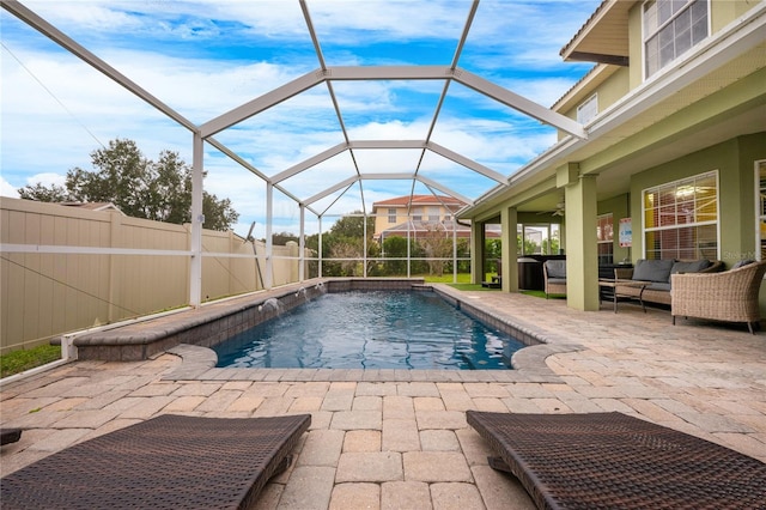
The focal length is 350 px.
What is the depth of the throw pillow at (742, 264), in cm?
484.4
